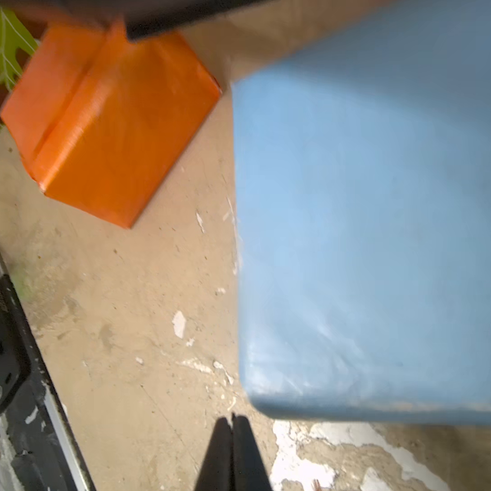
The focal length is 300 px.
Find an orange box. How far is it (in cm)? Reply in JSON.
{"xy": [108, 132], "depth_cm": 20.4}
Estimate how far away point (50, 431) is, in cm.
25.5
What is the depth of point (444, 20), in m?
0.09
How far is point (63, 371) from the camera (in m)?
0.27
